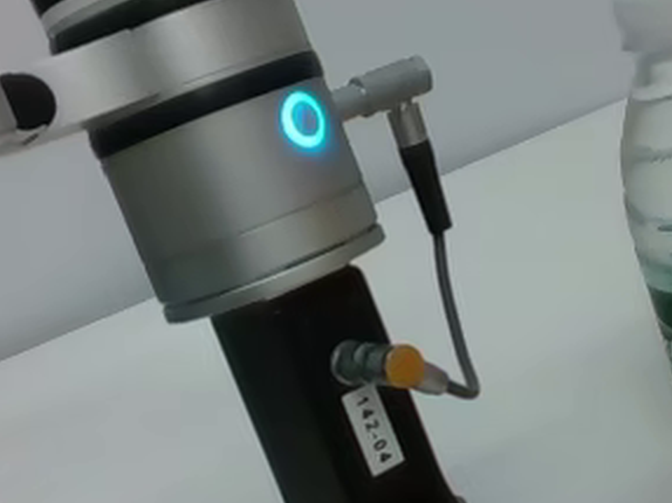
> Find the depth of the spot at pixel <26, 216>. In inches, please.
36.6 in or so.
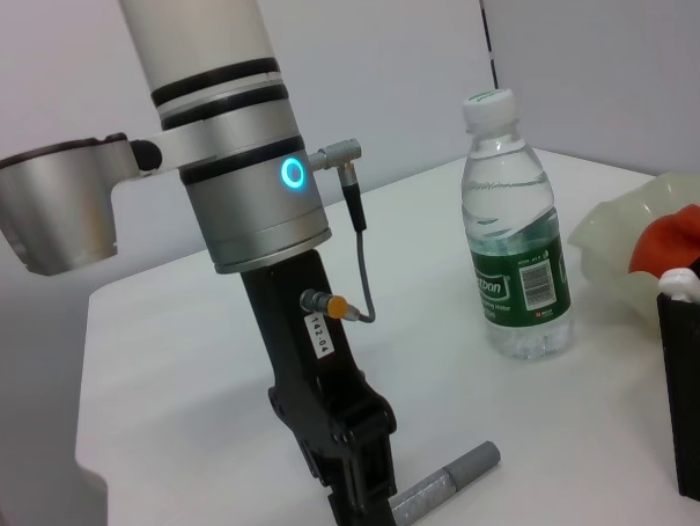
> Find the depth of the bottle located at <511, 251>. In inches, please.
17.6 in or so.
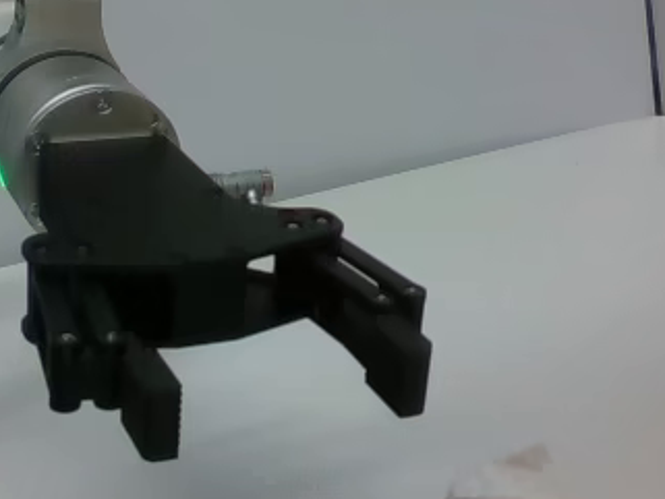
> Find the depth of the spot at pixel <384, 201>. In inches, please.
34.5 in or so.
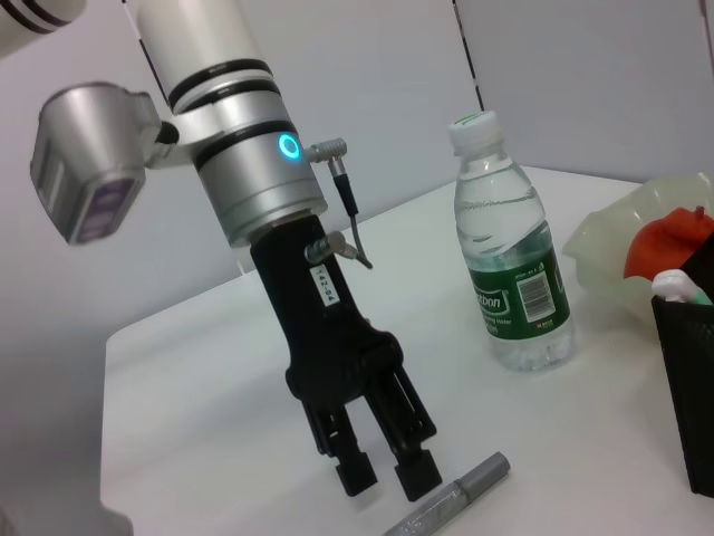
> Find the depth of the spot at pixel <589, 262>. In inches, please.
19.9 in or so.
